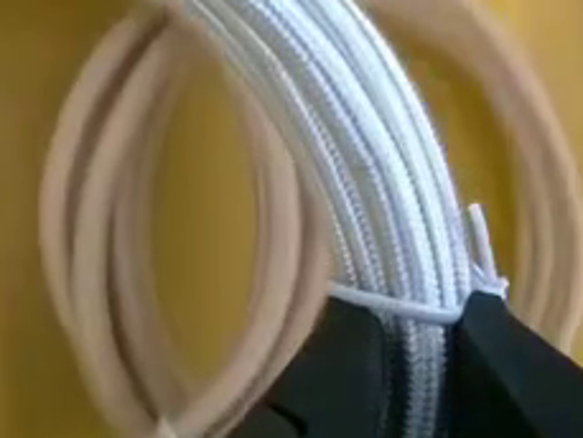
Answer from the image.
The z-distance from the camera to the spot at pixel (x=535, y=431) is 69 millimeters.
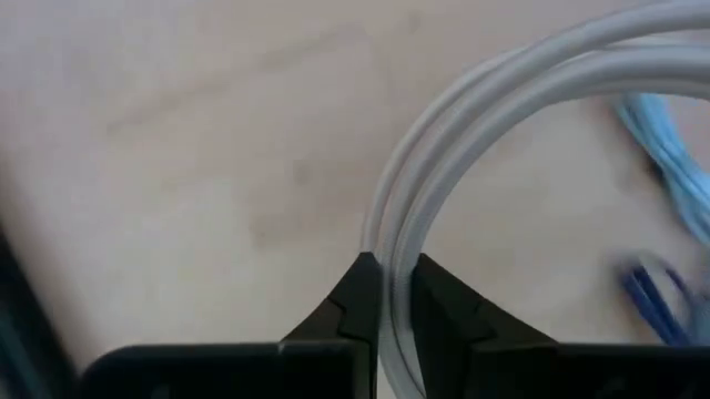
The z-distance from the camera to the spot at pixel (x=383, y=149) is 190 millimeters.
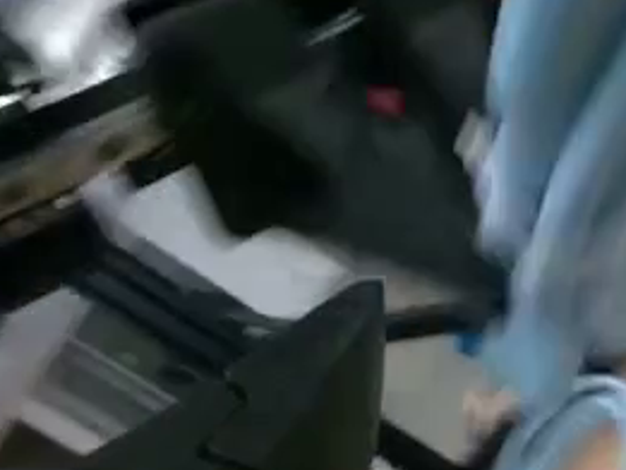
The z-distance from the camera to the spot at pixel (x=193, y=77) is 153 millimeters.
